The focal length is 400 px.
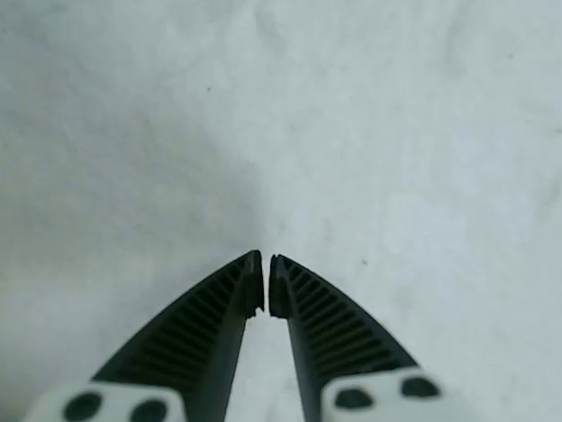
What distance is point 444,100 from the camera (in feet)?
0.419

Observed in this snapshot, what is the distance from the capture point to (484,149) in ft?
0.433

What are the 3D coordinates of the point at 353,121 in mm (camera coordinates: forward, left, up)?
(127, -23, 28)

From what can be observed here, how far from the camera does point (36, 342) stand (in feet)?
0.451

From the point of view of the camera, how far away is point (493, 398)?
156 mm

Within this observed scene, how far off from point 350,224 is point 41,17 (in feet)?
0.359

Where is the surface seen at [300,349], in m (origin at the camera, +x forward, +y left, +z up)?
(0.092, -0.004, -0.031)

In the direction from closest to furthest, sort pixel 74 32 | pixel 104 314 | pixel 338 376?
pixel 338 376
pixel 74 32
pixel 104 314

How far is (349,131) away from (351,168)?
0.012 meters

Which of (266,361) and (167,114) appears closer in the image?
(167,114)

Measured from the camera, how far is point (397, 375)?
0.253 feet

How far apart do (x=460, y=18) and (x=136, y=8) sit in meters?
0.095

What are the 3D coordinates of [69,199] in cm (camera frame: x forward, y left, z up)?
(12.7, 6.5, 0.3)

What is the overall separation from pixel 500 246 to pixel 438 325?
0.116ft

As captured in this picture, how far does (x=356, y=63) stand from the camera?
0.123 meters

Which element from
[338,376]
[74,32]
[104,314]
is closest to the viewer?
[338,376]

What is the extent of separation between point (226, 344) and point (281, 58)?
82mm

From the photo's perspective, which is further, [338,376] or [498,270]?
[498,270]

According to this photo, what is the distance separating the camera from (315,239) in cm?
13.6

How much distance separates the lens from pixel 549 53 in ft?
0.414

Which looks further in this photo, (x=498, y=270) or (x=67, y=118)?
(x=498, y=270)

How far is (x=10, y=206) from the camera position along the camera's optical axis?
4.98 inches
